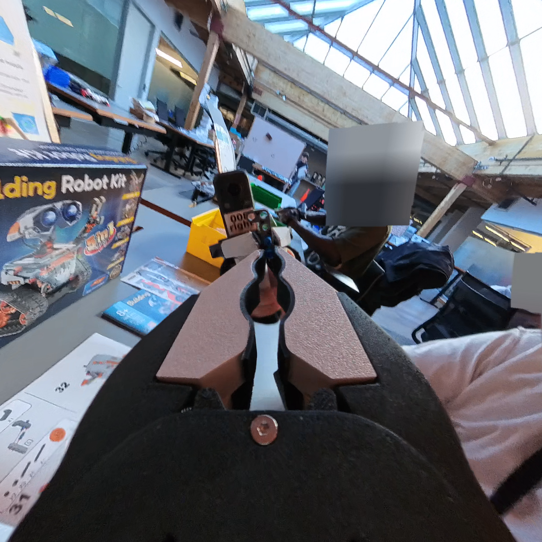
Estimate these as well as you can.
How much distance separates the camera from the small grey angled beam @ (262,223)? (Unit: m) Roughly 0.149 meters from the viewpoint.
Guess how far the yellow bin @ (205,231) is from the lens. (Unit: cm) The camera is 61.2 centimeters from the yellow bin @ (205,231).
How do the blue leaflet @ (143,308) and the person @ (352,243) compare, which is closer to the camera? Pretty sure it's the blue leaflet.
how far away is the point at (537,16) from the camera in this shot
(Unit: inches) Estimated at 139.2 inches.
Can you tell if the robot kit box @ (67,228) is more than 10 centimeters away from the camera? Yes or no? Yes
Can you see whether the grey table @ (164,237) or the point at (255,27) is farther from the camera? That would be the point at (255,27).
